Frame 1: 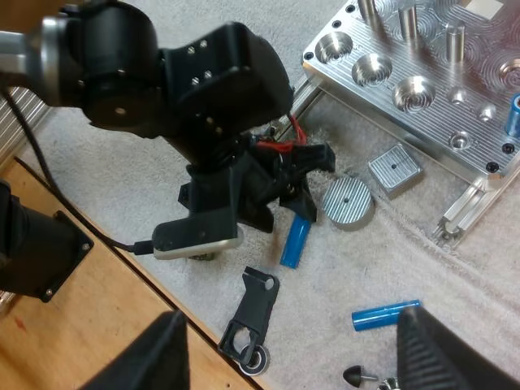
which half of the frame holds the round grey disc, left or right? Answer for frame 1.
right
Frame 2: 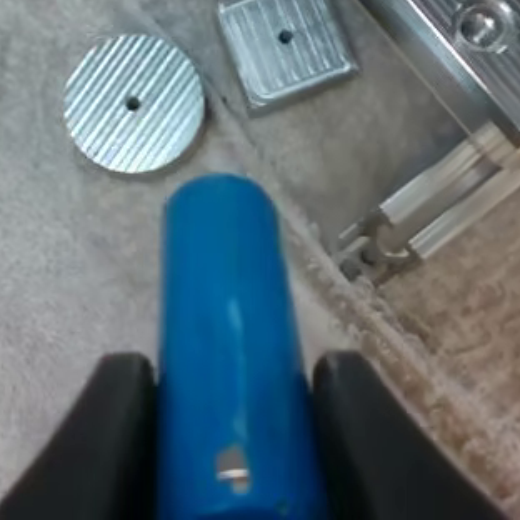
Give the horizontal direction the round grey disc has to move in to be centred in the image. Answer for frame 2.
right
